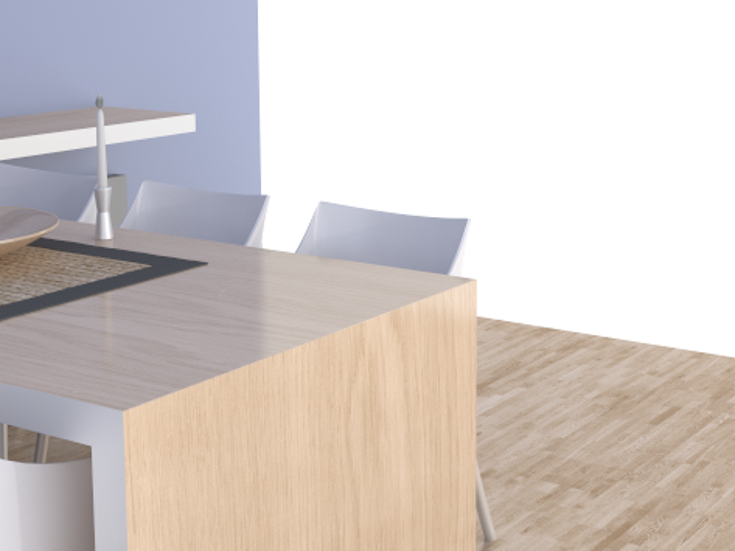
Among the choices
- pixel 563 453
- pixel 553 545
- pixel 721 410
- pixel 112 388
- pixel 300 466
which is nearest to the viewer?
pixel 112 388

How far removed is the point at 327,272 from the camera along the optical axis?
2.98 metres

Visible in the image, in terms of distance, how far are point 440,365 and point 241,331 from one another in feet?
1.58

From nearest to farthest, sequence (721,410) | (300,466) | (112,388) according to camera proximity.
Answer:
(112,388), (300,466), (721,410)

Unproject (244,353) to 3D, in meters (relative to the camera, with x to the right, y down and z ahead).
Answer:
(-0.21, 0.13, 2.39)

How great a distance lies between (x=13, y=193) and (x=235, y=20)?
72.1 inches

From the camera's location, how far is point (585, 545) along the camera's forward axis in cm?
332

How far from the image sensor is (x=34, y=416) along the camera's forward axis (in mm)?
2225

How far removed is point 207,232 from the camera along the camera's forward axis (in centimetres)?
369

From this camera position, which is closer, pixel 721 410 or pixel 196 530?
pixel 196 530

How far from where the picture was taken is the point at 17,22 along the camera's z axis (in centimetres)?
478

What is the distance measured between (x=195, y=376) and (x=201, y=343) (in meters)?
0.19

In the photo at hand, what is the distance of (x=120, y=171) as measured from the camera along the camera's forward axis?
5.26 m

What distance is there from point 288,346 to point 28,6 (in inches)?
110

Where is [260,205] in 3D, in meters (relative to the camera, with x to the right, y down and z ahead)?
(-0.27, -0.18, 3.53)

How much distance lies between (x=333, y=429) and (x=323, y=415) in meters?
0.04

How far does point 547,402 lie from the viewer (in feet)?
14.3

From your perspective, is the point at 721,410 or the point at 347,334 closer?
the point at 347,334

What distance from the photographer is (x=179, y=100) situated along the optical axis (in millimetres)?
5459

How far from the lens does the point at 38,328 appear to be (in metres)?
2.57

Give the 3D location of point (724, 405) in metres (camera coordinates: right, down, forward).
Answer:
(1.12, 0.41, 4.29)

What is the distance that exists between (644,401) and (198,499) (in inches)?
93.5

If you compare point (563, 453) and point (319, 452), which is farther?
point (563, 453)
